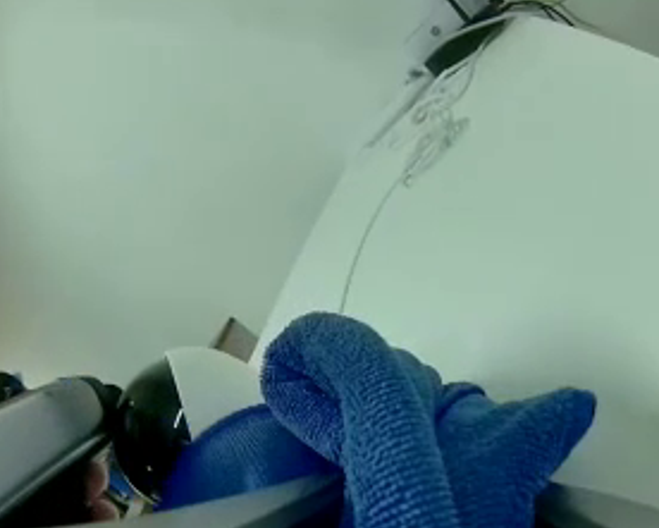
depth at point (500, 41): 485 mm
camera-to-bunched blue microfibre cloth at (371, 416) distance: 73 mm
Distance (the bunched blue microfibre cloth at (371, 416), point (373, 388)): 7 mm
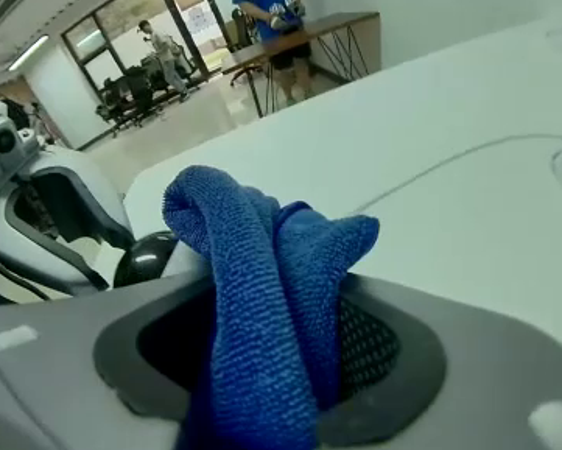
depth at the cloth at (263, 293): 76 mm
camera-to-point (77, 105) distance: 3183 mm
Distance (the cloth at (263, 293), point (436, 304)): 58 mm
